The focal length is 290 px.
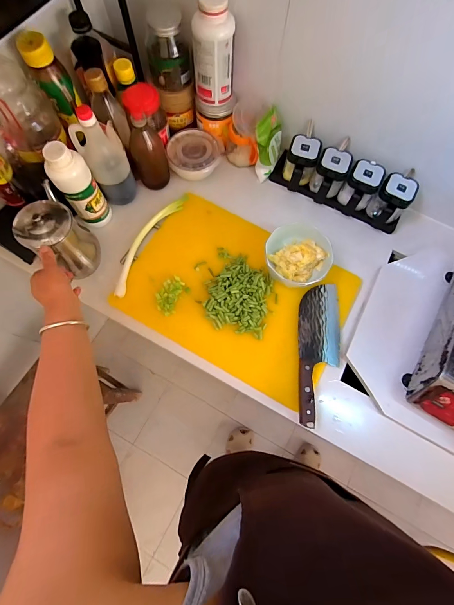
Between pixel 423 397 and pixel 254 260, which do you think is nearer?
pixel 423 397

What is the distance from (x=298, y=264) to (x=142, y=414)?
102.2cm

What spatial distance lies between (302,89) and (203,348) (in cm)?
61.1

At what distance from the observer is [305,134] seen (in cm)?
69.9

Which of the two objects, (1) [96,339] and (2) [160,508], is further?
(1) [96,339]

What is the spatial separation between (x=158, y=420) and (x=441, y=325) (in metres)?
1.14

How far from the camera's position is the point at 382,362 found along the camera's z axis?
0.61m

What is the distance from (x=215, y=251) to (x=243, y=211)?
0.497 feet

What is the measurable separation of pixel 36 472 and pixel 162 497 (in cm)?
107.1

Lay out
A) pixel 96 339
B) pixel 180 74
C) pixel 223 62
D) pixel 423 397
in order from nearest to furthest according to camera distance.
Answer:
1. pixel 423 397
2. pixel 223 62
3. pixel 180 74
4. pixel 96 339

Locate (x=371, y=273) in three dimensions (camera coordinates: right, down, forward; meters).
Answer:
(0.334, -0.067, 0.680)

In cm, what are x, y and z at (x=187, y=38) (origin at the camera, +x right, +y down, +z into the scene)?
(-8.2, -54.9, 61.1)

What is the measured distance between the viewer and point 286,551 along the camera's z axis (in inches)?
9.27

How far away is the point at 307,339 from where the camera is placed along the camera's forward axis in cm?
61.2

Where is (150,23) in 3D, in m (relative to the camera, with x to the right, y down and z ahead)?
(-0.155, -0.567, 0.597)

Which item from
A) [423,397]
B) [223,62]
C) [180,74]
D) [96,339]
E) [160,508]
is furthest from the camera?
[96,339]

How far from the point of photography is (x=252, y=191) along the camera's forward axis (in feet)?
2.48

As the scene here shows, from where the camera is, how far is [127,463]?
1.22m

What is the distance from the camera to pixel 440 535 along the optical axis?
1.18 m

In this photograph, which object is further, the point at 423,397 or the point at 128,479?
the point at 128,479

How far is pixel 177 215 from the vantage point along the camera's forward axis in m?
0.70

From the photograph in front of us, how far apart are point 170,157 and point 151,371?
37.04 inches

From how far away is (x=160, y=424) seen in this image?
51.36 inches
